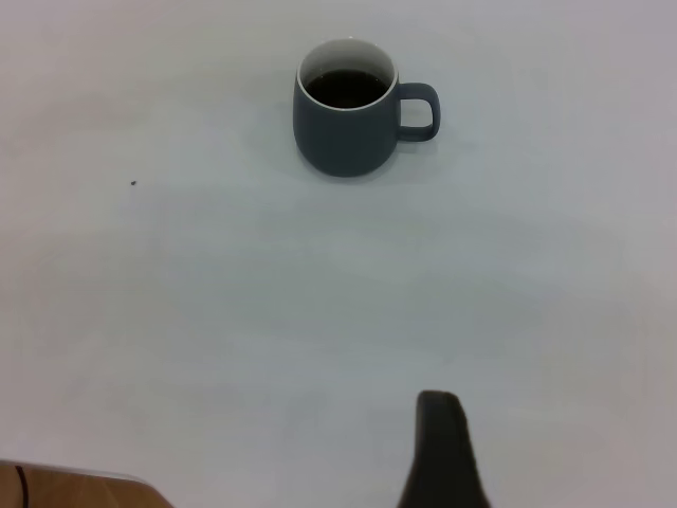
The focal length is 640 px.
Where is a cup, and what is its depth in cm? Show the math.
Position in the image: (344, 139)
Endpoints: (324, 43), (387, 157)
Size in the image = sqrt((387 - 324)^2 + (157 - 43)^2) = 130 px
Real size: about 10.8 cm
Depth = focal length * real size / size in the image = 640 * 10.8 / 130 = 53.2 cm
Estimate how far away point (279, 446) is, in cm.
45.1
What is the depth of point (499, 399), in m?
0.47
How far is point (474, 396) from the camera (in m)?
0.47
